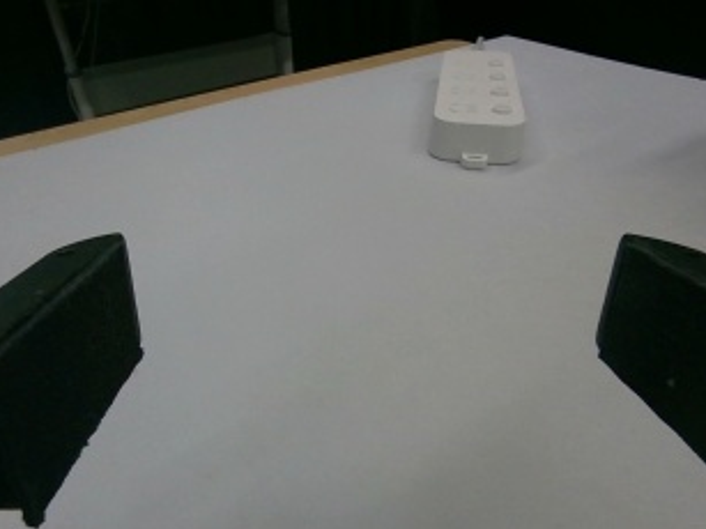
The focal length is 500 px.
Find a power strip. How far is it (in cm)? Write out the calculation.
Pixel: (481, 109)
Edges: (436, 100), (523, 107)
Span in the image = √((523 − 436)² + (107 − 100)²) = 87 px
Real span ≈ 6.8 cm
Distance = focal length × real span ÷ span in the image = 500 × 6.8 ÷ 87 = 39.1 cm
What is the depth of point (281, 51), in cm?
159.2
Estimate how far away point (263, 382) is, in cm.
22.3
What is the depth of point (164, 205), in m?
0.354
